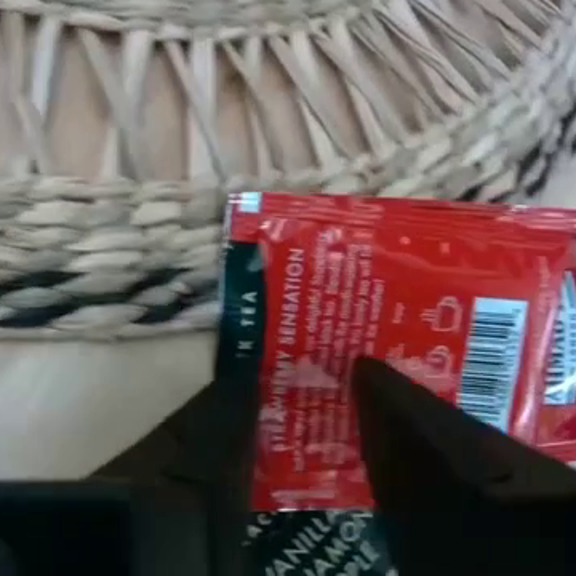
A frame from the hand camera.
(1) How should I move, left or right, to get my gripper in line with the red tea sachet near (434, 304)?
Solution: right
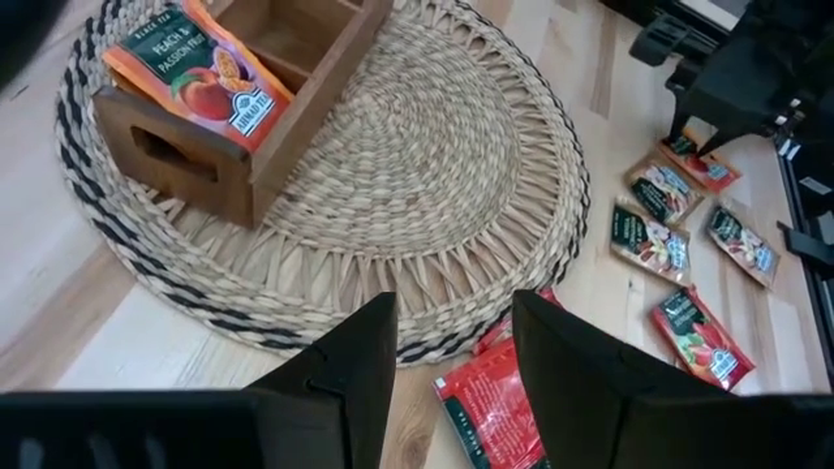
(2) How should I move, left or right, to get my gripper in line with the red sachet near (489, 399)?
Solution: right
